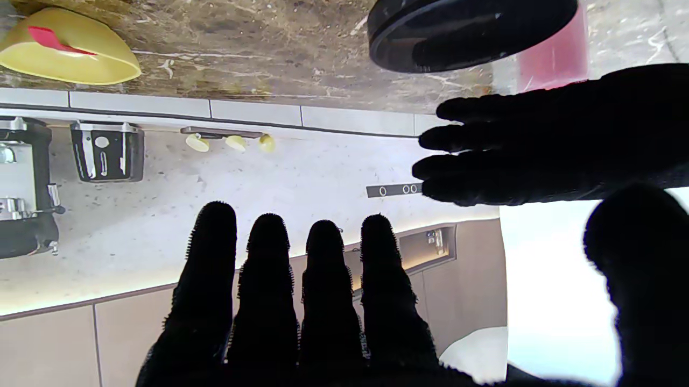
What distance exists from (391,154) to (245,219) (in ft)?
1.661

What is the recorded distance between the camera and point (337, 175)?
82.5 centimetres

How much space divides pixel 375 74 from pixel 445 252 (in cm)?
85.1

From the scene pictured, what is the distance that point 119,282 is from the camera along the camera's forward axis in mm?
553

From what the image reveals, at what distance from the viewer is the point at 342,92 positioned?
0.549 m

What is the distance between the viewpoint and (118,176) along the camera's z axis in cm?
55.4

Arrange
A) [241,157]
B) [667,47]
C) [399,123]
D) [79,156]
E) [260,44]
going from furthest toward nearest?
[399,123] > [241,157] > [79,156] > [667,47] > [260,44]

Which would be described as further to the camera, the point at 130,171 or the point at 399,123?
the point at 399,123

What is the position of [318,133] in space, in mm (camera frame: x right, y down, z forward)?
(-44, -160, 803)

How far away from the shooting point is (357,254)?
83.3 centimetres

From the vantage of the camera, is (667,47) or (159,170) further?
(159,170)

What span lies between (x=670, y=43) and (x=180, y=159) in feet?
2.682

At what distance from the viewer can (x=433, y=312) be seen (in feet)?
3.504

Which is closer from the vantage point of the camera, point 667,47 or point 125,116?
point 667,47

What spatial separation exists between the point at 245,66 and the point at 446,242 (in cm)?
97.9

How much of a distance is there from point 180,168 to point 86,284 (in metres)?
0.266

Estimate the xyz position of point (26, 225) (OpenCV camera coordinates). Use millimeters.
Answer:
(-520, 56, 487)

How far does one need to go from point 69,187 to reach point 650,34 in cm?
89.9

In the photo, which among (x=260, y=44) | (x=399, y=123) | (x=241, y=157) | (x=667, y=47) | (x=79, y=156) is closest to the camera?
(x=260, y=44)

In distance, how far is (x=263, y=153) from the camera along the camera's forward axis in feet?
2.344

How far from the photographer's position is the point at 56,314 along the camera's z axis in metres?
0.508

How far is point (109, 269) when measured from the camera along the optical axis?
1.792 ft

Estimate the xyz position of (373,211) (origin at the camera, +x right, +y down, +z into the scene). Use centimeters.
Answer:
(11.6, 5.8, 88.5)
